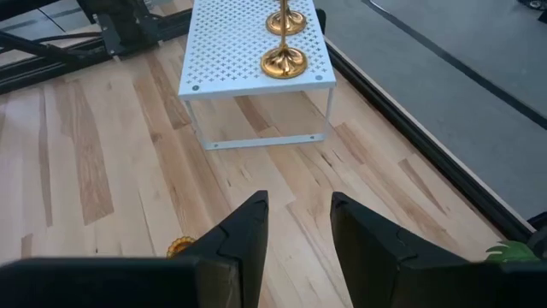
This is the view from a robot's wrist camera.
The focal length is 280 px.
Operator: Could you figure out which of pixel (303, 33) and pixel (345, 34) is farther away?
Robot: pixel (345, 34)
Operator: Could you figure out which of pixel (32, 115) and pixel (457, 92) is farther away?
Robot: pixel (457, 92)
Operator: Could you figure out which of pixel (465, 102) and pixel (223, 162) is farther away?
Robot: pixel (465, 102)
Operator: Find out if pixel (200, 214) is farther than 39 in from the camera
Return a boolean.
Robot: false
Operator: Please estimate how far pixel (223, 162) lies from pixel (345, 34). (in inches) Just the number.
Robot: 79.2
